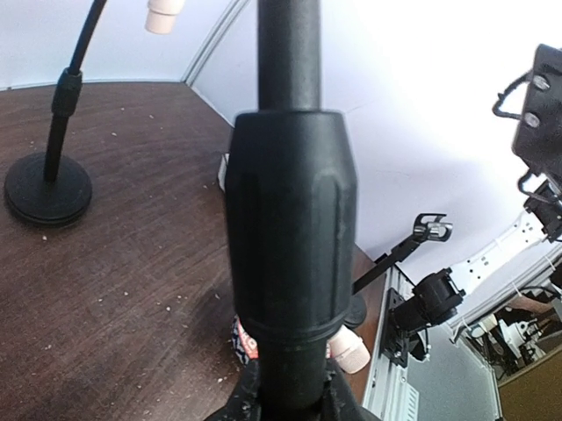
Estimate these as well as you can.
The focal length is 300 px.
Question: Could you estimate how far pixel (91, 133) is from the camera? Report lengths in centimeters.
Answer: 36.0

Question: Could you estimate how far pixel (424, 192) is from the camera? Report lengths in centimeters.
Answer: 63.8

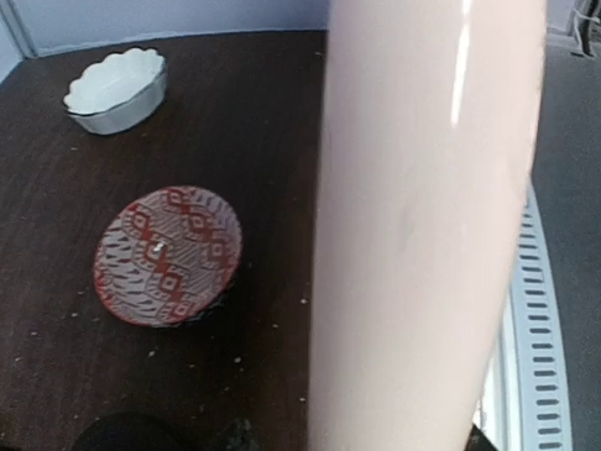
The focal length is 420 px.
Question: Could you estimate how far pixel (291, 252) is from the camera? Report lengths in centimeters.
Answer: 34.4

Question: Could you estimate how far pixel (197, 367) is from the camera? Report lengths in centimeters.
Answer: 29.4

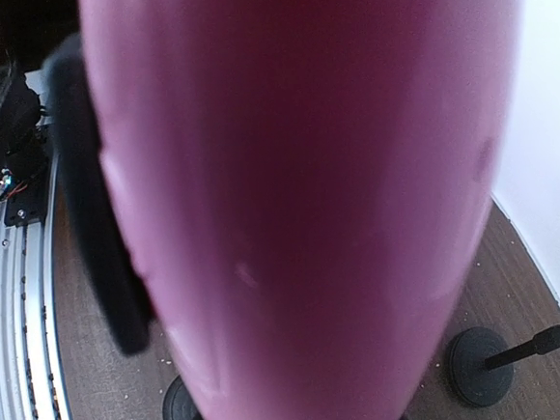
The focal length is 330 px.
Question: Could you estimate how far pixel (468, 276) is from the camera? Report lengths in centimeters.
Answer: 41.3

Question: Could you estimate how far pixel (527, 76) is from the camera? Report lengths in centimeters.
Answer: 41.6

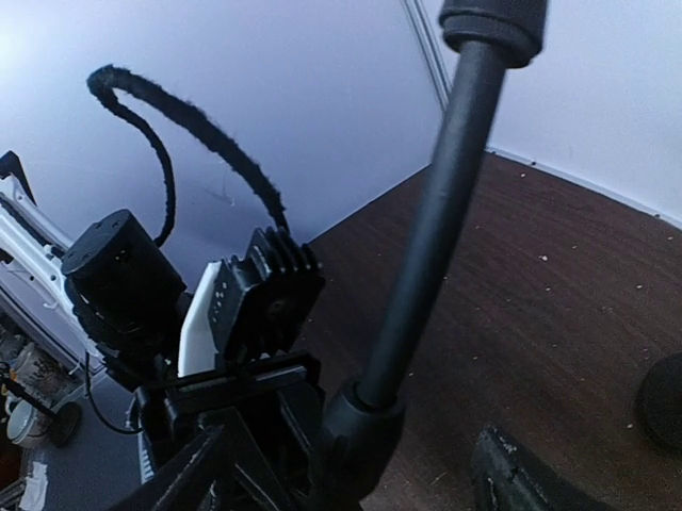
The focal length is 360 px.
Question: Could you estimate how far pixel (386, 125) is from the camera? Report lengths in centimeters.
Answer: 72.7

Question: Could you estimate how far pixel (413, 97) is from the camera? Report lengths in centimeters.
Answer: 72.6

